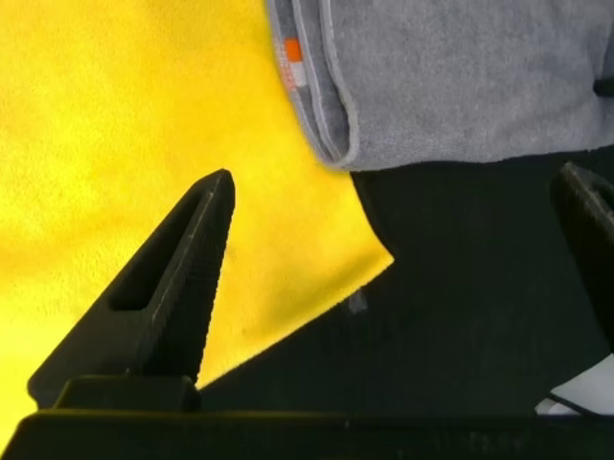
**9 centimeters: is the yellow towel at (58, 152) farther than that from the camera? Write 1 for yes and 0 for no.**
1

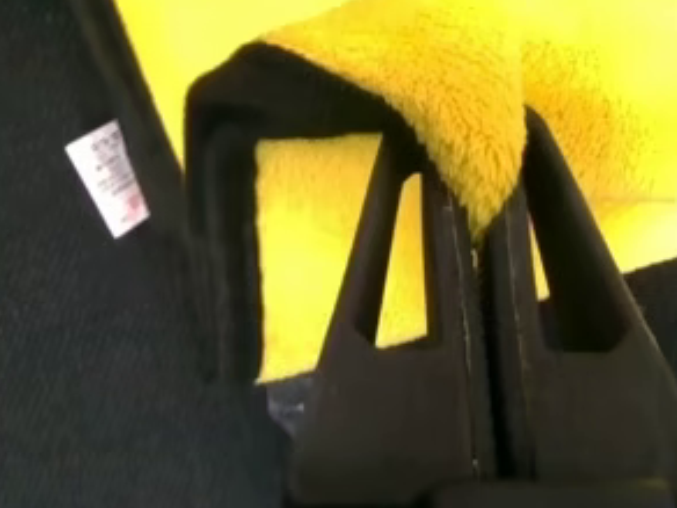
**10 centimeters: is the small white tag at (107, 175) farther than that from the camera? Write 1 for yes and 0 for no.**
1

